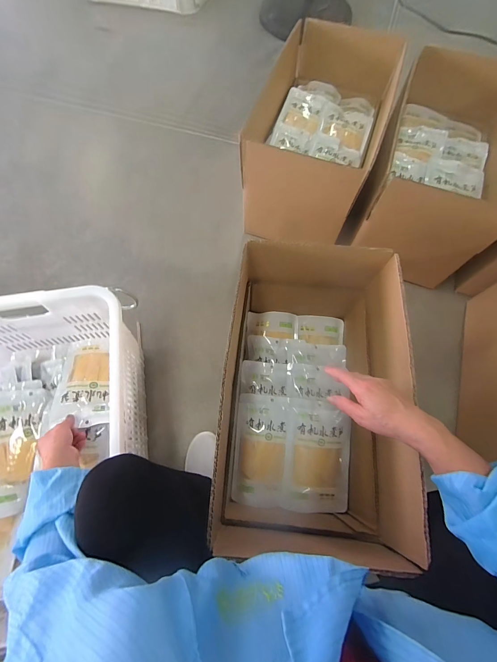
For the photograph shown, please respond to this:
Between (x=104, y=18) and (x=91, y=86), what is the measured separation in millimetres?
533

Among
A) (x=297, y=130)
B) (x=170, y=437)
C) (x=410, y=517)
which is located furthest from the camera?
(x=297, y=130)

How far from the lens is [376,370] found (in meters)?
0.643

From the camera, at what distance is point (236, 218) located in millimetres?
1036

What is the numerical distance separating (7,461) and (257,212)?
87.0cm

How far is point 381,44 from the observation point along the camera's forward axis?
0.922 metres

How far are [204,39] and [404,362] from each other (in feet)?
6.347

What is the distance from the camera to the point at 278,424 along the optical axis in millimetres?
723

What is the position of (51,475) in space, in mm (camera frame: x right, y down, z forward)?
(-293, 214, 445)

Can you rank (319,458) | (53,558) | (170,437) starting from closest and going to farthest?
1. (53,558)
2. (319,458)
3. (170,437)

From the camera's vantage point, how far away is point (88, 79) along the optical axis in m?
1.333

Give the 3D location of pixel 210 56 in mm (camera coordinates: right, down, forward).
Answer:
(-194, -1395, 1525)

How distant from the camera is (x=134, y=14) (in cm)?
154.5

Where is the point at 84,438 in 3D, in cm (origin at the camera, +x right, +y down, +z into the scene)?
(-33.4, 21.8, 60.9)

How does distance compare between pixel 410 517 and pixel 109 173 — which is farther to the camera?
pixel 109 173

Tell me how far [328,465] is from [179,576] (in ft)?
1.744

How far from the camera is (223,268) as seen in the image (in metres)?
0.965

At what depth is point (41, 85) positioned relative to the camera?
1.306 meters

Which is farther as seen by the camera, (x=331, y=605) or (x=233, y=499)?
(x=233, y=499)

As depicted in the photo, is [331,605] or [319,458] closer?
[331,605]

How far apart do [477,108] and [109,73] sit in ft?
4.900

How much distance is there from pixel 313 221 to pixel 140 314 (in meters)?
0.576

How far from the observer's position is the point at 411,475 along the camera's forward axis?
0.485 metres
